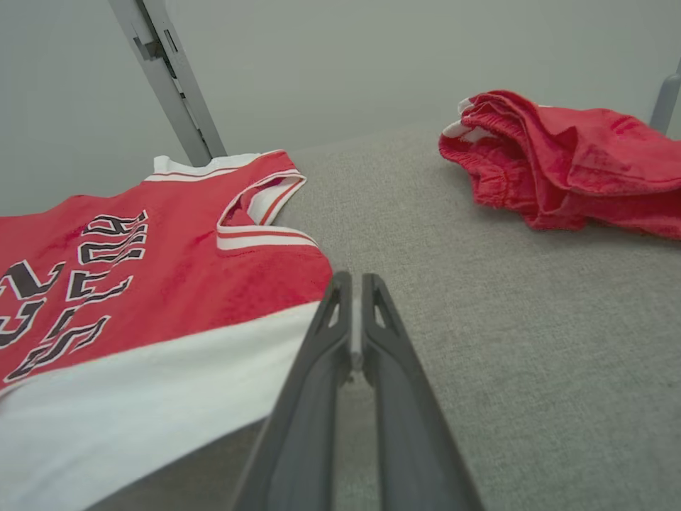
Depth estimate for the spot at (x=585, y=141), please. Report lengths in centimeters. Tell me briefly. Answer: Depth: 17 cm.
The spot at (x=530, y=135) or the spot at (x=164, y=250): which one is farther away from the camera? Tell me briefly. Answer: The spot at (x=164, y=250) lies farther out.
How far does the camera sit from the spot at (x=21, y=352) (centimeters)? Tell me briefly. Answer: It's 21 cm away.
